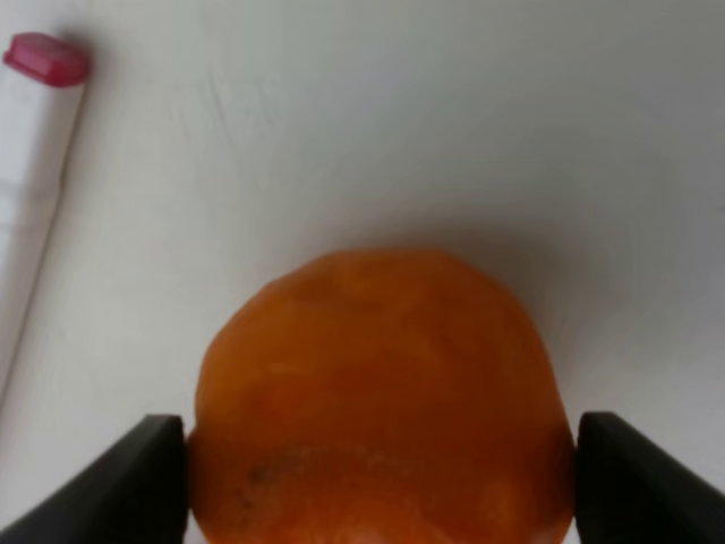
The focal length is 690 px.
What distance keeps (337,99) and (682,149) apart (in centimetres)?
6.8

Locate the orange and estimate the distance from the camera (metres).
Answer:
[374,397], 0.105 metres

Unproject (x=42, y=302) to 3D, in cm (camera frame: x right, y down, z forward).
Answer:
(-7.7, 0.7, 16.5)

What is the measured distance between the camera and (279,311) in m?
0.115

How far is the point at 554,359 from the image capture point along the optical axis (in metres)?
0.156

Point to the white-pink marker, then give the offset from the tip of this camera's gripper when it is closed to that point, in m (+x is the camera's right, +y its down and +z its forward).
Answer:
(28, 170), offset (-0.072, -0.051, 0.023)

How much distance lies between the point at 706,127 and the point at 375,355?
3.12 inches

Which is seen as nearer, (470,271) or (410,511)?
(410,511)

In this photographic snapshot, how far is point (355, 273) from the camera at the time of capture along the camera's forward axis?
4.65 inches

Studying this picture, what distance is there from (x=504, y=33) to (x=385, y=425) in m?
0.076

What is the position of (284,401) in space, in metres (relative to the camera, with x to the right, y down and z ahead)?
(-0.012, 0.020, 0.107)

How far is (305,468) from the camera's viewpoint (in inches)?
4.17

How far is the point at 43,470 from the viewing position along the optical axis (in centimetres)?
18.7

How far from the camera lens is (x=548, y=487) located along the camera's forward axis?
4.33 inches

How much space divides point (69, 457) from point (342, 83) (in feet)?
0.402

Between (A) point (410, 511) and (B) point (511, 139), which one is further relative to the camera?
(B) point (511, 139)

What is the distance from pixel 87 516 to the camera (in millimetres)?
86

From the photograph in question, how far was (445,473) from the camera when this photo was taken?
104 mm

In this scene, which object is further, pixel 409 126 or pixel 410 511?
pixel 409 126
